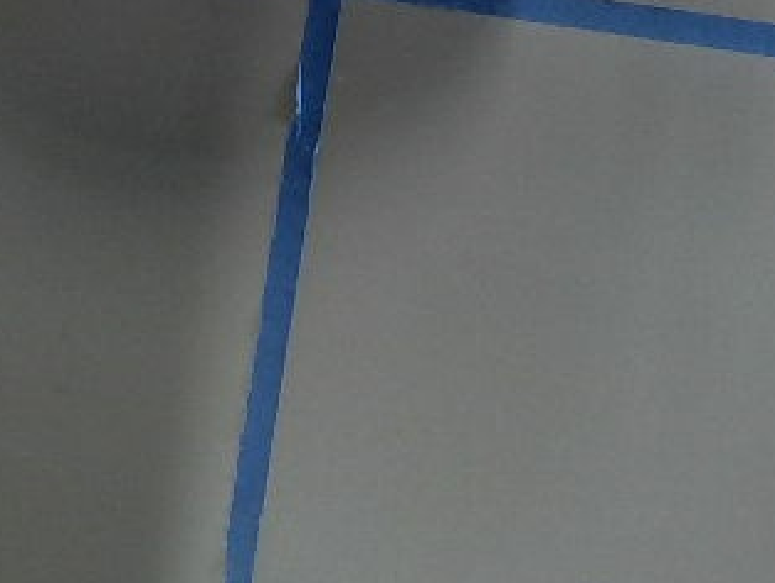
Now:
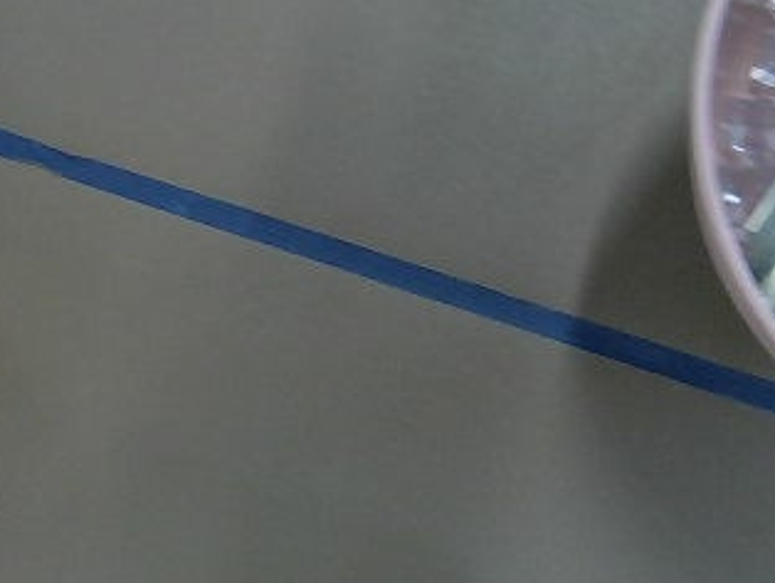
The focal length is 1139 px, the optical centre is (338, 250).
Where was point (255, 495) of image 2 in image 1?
out of view
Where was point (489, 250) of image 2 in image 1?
out of view
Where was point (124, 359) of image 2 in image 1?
out of view
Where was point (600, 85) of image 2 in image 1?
out of view
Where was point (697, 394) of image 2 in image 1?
out of view
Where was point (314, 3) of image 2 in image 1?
out of view
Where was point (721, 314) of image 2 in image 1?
out of view
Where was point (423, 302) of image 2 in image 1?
out of view
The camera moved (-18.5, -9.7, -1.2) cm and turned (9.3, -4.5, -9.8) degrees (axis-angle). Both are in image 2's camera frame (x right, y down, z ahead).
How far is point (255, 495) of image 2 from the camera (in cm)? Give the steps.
Same point in image 1: out of view, so can't triangulate
Depth by eye ≈ 39.1 cm
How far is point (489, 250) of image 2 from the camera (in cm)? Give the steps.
Same point in image 1: out of view, so can't triangulate
Depth by eye ≈ 39.7 cm
